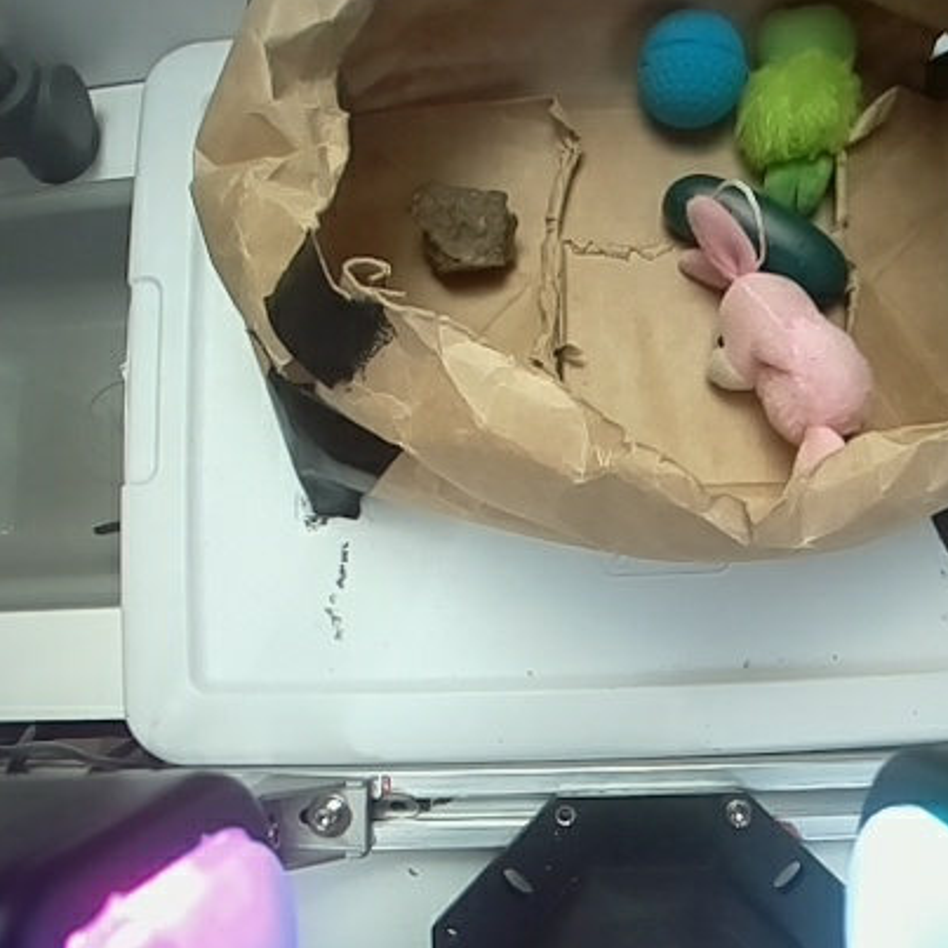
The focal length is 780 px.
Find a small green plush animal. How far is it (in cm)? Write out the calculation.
Position in the image: (803, 95)
Edges: (746, 90), (855, 120)
Size in pixels = √((855 − 746)² + (120 − 90)²) = 113 px
Real size ≈ 4.1 cm
Distance = focal length × real size ÷ size in pixels = 780 × 4.1 ÷ 113 = 28.3 cm
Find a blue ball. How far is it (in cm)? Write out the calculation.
Position in the image: (692, 59)
Edges: (638, 69), (746, 69)
Size in pixels = 746 − 638 = 108 px
Real size ≈ 3.9 cm
Distance = focal length × real size ÷ size in pixels = 780 × 3.9 ÷ 108 = 28.2 cm
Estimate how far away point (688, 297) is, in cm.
29.4
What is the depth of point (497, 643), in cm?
28.9
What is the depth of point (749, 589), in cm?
28.7
